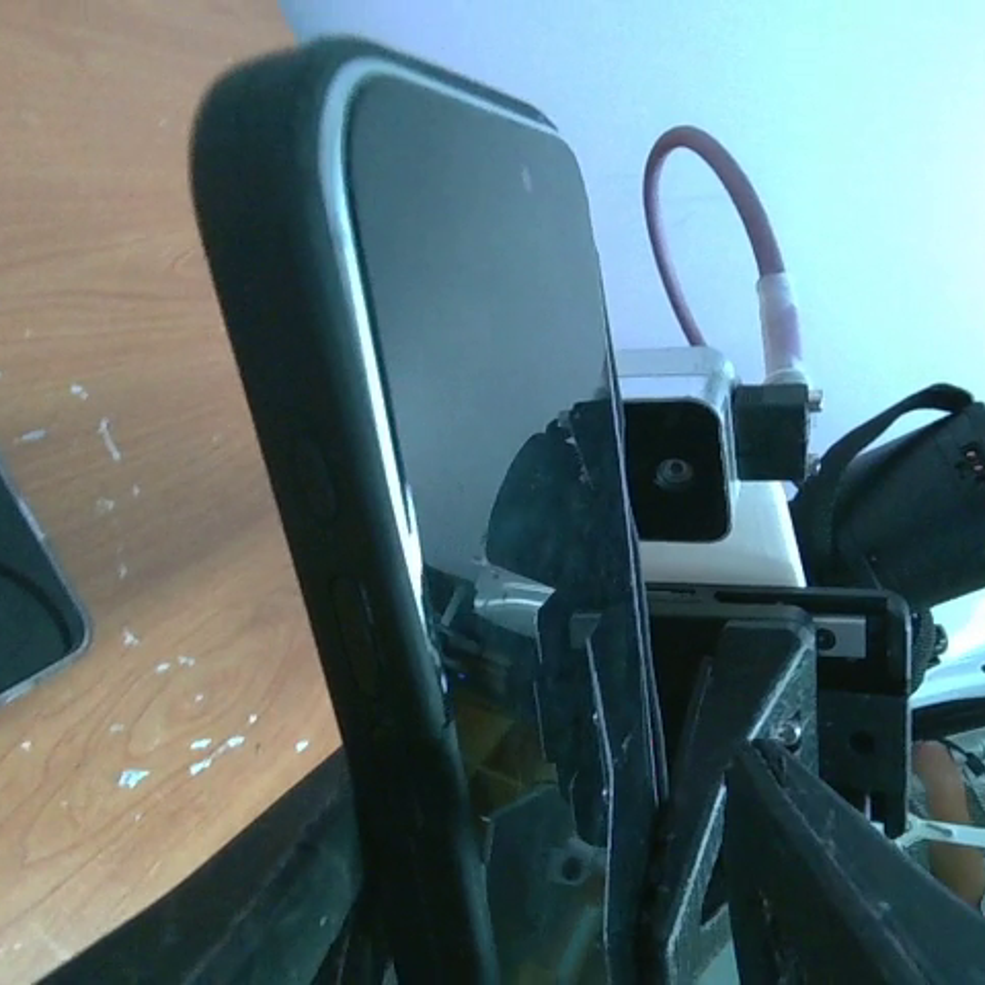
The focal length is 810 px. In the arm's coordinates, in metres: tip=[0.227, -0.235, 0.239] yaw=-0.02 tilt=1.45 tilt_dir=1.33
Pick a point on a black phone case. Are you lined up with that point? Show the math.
Black phone case: pixel (257, 183)
Going straight down, the gripper lands: left of the image
Gap right in the image ≈ -0.069 m (measured in the arm's xy plane; from this camera angle, the point appears right of the landing spot)
Gap up in the image ≈ 0.008 m
Image right, in the arm's axes = (cos(yaw), sin(yaw)) = (cos(-0.02), sin(-0.02)) = (1.000, -0.020)
Image up, in the arm's axes = (-sin(yaw), cos(yaw)) = (0.020, 1.000)
Move = gap right · image right + gap up · image up = -0.069 · (1.000, -0.020) + 0.008 · (0.020, 1.000) = (-0.069, 0.009) m
Goal = tip + move = (0.227, -0.235) + (-0.069, 0.009) = (0.158, -0.226) m
Distance to move = √((-0.069)² + 0.009²) = 0.070 m
Lined up (within 0.02 m)? 0.070 ≥ 0.02, so no
